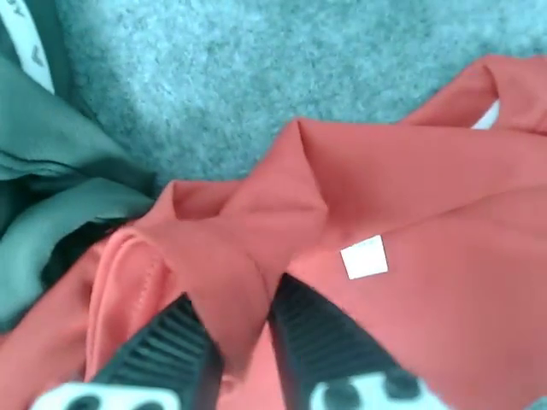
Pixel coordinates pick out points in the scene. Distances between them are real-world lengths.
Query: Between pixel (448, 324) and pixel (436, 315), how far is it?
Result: About 7 millimetres, straight-line.
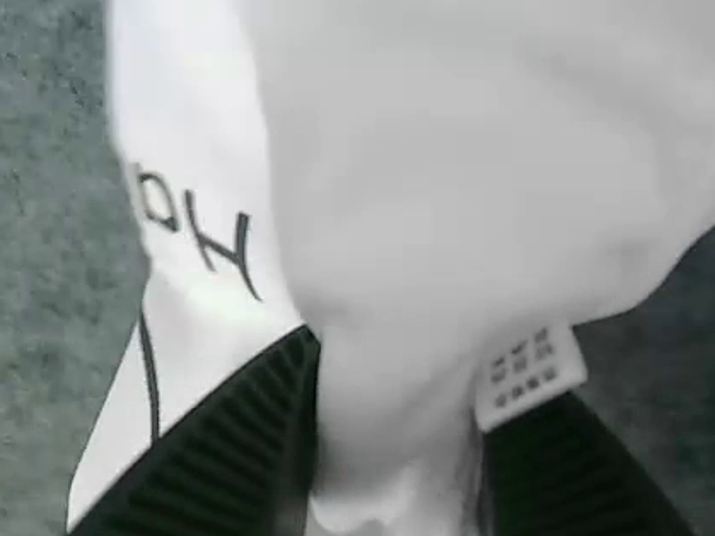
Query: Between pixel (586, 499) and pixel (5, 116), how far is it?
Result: About 170 millimetres, straight-line.
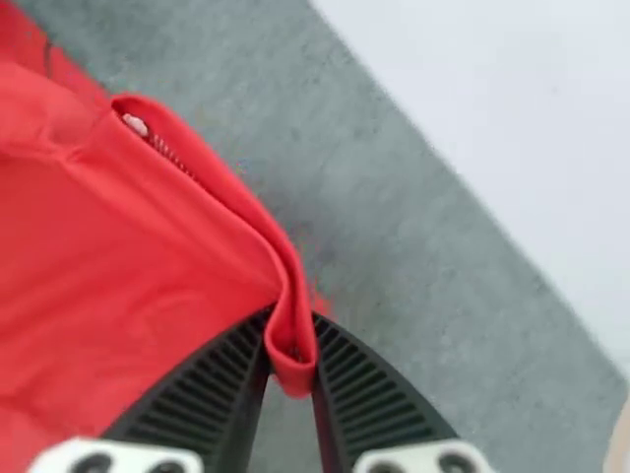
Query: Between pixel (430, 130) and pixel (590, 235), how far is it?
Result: About 169 millimetres, straight-line.
